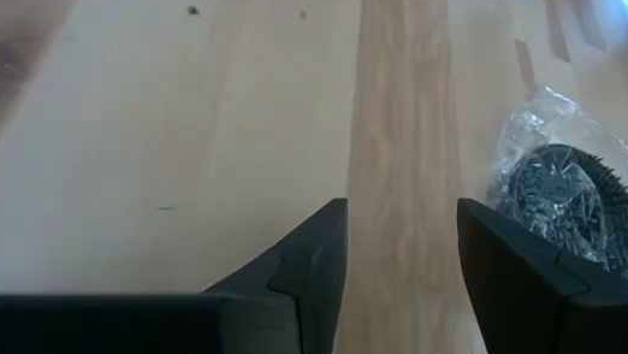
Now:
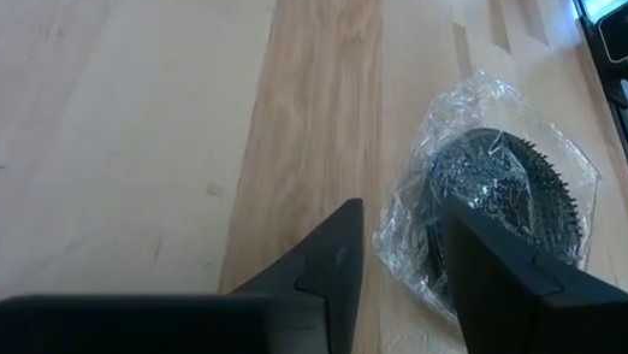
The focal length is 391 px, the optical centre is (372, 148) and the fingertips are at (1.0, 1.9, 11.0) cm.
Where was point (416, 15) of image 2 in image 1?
[481, 33]
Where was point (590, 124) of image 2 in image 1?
out of view
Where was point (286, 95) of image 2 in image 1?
[376, 125]
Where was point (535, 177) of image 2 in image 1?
[606, 193]
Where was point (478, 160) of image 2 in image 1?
[551, 179]
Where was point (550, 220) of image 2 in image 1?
[622, 235]
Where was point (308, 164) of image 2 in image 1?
[399, 189]
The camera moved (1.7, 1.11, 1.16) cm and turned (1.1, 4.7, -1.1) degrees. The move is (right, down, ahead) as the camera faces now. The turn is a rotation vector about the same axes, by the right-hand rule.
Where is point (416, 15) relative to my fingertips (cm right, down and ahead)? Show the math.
Match in image 1: (481, 33)
Lens distortion: small
Corrected for the turn = (481, 33) rotated by (-1.1, -4.7, 1.1) degrees = (449, 45)
Parallax in x = 449 - 416 = 33 px
Pixels from centre = 449 - 372 = 77 px
Depth = (focal length * move right - pixels from centre * move ahead) / parallax = (391 * 1.7 - 77 * 1.16) / 33 = (664.7 - 89.32) / 33 = 575.38 / 33 = 17.4 cm
Right of the camera = (x - centre x) * depth / focal length = (416 - 372) * 17.4 / 391 = 2.0 cm
Down from the camera = (y - centre y) * depth / focal length = (15 - 148) * 17.4 / 391 = -5.9 cm
From the fingertips = (right, down, depth) - fingertips = (2.0, -5.9, 17.4) - (1.0, 1.9, 11.0) = (1.0, -7.8, 6.4) cm
Between the fingers? no
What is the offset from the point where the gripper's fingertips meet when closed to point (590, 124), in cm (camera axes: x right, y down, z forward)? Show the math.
Match in image 1: out of view, so can't triangulate
Estimated depth: about 22.3 cm
Right of the camera = (x - centre x) * depth / focal length = (590 - 372) * 22.3 / 391 = 12.4 cm
Down from the camera = (y - centre y) * depth / focal length = (124 - 148) * 22.3 / 391 = -1.4 cm
From the fingertips = (right, down, depth) - fingertips = (12.4, -1.4, 22.3) - (1.0, 1.9, 11.0) = (11.4, -3.3, 11.3) cm
Between the fingers? no
